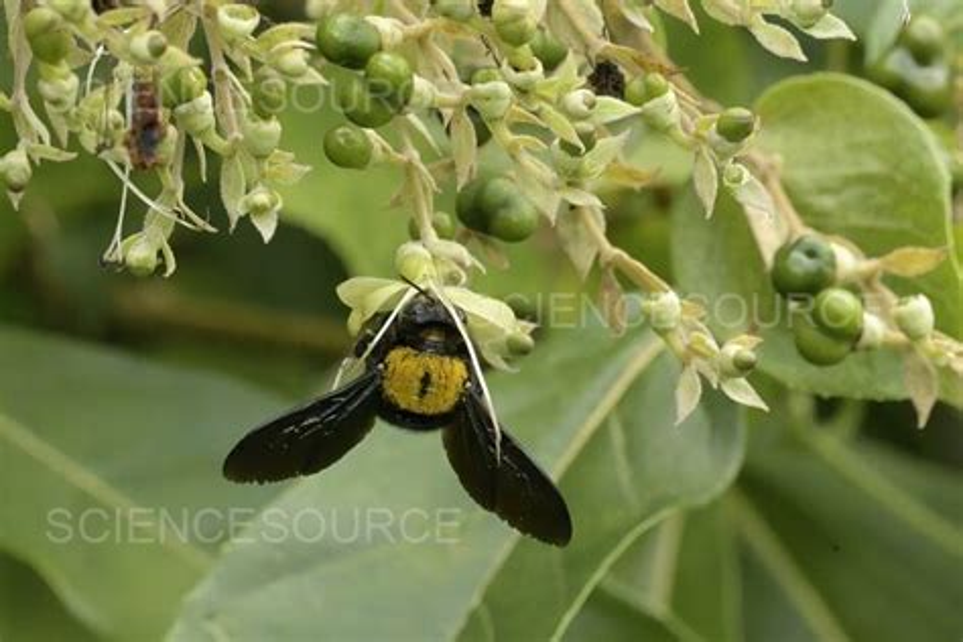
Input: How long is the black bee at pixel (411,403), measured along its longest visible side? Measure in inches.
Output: about 1.4 inches
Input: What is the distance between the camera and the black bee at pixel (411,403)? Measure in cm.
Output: about 34.0 centimetres
